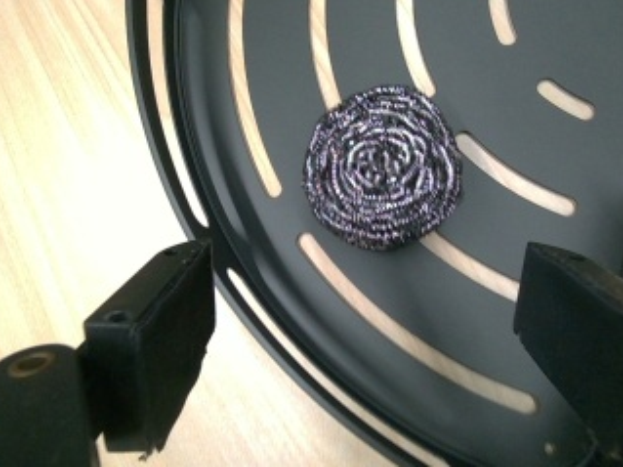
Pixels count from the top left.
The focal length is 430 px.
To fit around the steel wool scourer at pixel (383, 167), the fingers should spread 0.055 metres.
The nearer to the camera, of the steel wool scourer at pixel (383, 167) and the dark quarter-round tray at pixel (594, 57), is the steel wool scourer.
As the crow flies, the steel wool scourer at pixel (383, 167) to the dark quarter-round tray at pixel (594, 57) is 0.111 metres.
